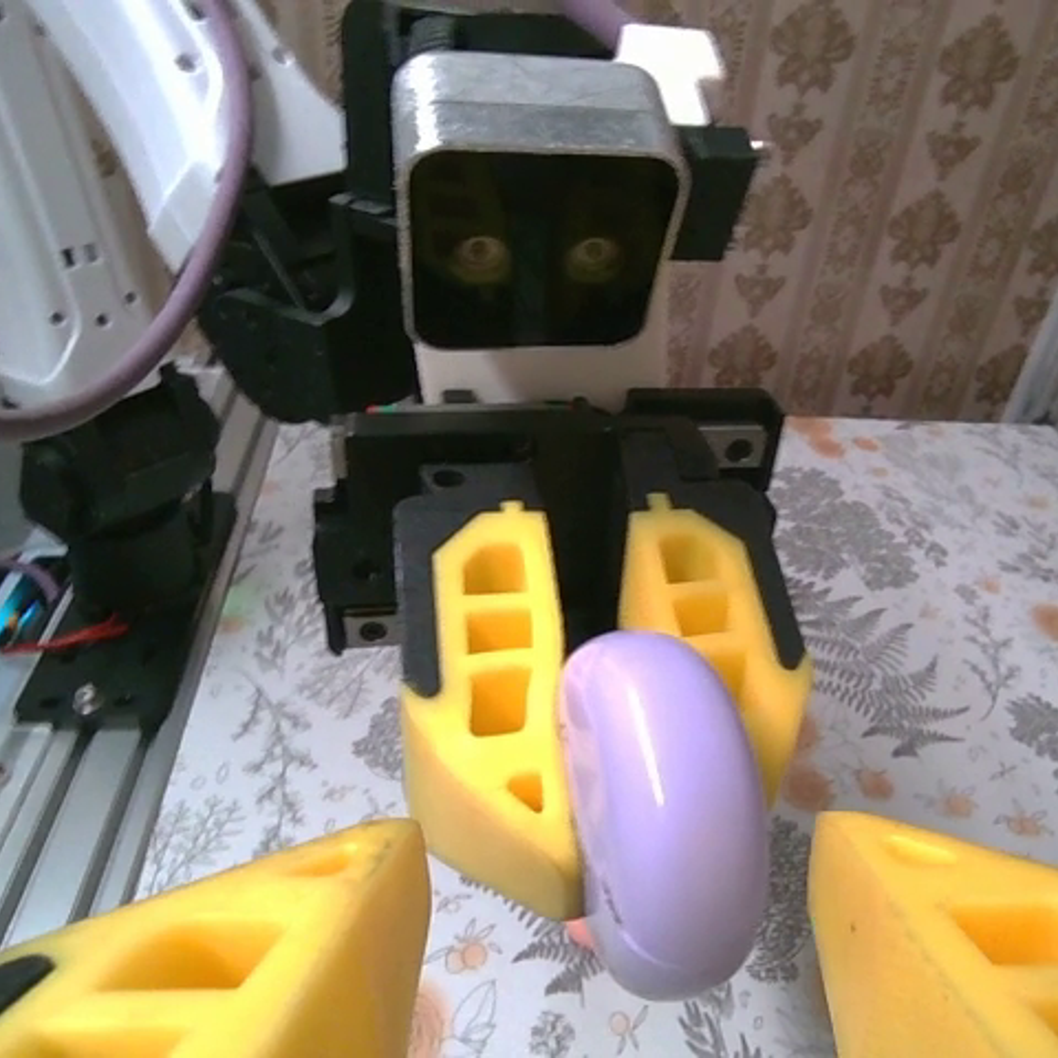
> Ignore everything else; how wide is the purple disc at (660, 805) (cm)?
2.5cm
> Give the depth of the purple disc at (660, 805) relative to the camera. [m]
0.105m
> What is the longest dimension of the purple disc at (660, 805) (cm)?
4.6cm
